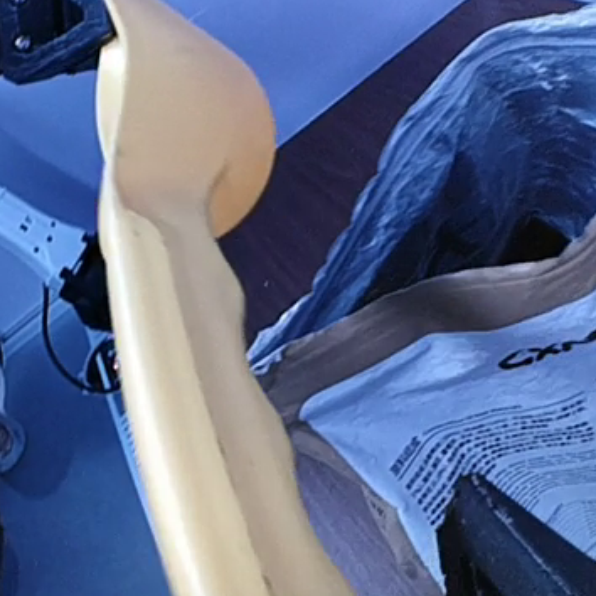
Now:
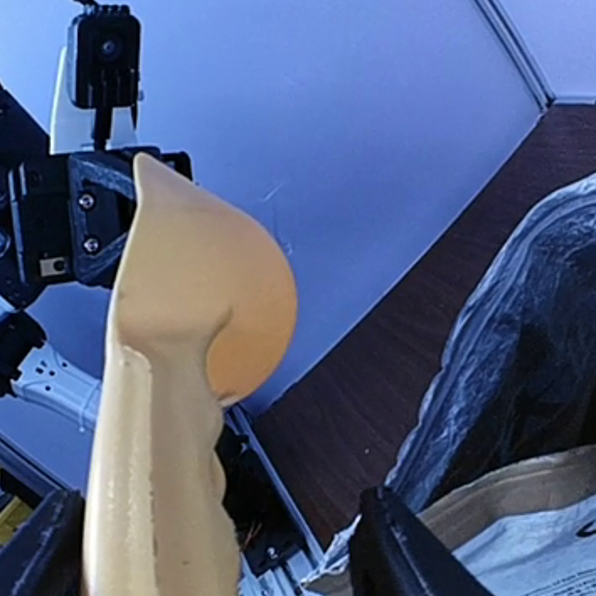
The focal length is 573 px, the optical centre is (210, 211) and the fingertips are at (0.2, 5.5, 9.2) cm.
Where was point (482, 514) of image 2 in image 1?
[410, 326]
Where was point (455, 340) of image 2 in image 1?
[392, 147]
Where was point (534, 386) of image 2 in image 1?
[457, 220]
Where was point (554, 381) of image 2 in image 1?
[476, 220]
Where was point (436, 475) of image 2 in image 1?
[362, 285]
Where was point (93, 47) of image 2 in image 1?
out of view
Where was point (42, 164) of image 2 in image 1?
out of view
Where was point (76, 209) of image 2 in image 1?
[6, 4]
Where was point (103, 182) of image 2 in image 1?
out of view
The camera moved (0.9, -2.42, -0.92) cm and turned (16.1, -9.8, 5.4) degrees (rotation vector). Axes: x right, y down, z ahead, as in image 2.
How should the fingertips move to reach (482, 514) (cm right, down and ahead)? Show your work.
In image 1: (410, 326)
Lens distortion: too large to triangulate
Depth ≈ 15.3 cm
Right of the camera ≈ 8.8 cm
Down from the camera ≈ 9.8 cm
Offset = (right, down, depth) − fingertips = (8.8, 9.8, 15.3) − (0.2, 5.5, 9.2) = (8.6, 4.3, 6.1) cm
If I closed now, would that point be between the fingertips? no
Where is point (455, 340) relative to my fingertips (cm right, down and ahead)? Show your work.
In image 1: (392, 147)
Lens distortion: too large to triangulate
Depth ≈ 19.5 cm
Right of the camera ≈ 9.0 cm
Down from the camera ≈ 4.8 cm
Offset = (right, down, depth) − fingertips = (9.0, 4.8, 19.5) − (0.2, 5.5, 9.2) = (8.8, -0.7, 10.3) cm
If I closed now, would that point be between the fingertips? no
